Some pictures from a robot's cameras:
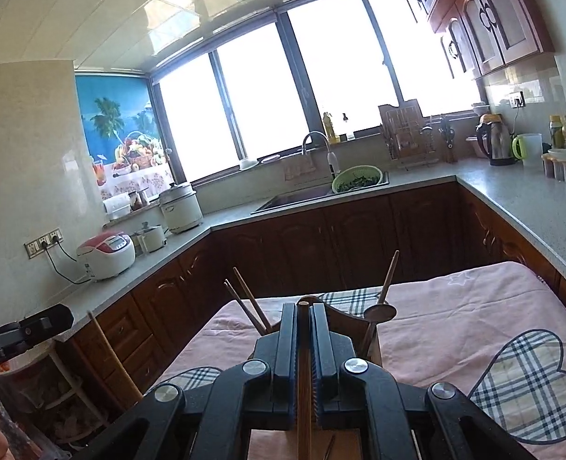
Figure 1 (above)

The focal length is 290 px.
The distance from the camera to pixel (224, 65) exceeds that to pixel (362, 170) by 0.4 m.
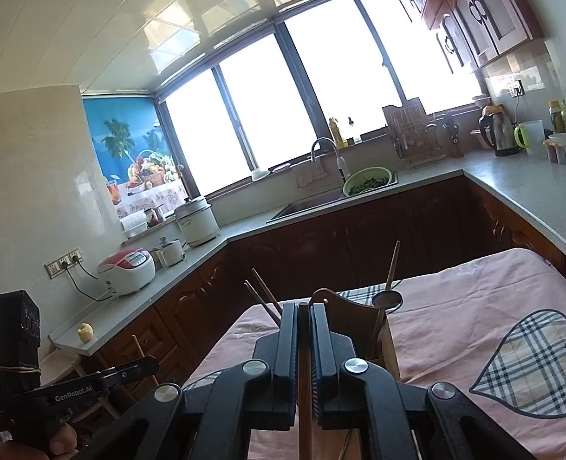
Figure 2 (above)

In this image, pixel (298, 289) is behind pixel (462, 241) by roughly 0.5 m.
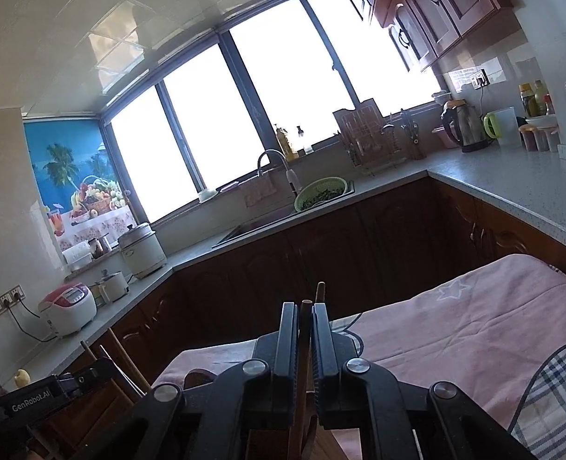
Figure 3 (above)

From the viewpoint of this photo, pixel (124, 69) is 1.8 m away.
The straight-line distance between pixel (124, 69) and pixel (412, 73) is 2.1 m.
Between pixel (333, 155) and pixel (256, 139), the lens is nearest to pixel (333, 155).
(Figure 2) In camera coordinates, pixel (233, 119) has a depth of 2.3 m.
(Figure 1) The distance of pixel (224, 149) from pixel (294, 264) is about 1.3 m.
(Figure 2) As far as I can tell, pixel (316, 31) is 1.8 m from the camera.
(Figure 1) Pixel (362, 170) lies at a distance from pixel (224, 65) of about 1.5 m.
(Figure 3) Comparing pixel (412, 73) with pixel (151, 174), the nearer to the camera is pixel (412, 73).
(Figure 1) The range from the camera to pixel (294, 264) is 1.7 m.
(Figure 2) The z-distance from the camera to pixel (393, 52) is 1.7 m.
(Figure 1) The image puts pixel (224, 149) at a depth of 2.4 m.
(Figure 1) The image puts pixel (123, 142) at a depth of 2.0 m.
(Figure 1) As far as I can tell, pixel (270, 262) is 1.7 m from the camera.
